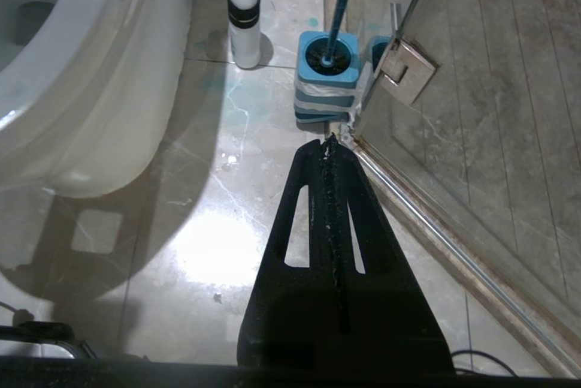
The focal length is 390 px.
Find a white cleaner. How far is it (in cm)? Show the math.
Location: (244, 13)
Endpoints: (228, 13), (260, 12)
Span in pixels = √((260 − 228)² + (13 − 12)²) = 32 px
Actual span ≈ 5.6 cm
Depth = focal length × actual span / span in pixels = 390 × 5.6 / 32 = 68.2 cm
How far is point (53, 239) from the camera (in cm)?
68.8
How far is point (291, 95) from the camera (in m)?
0.795
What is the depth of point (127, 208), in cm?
71.0
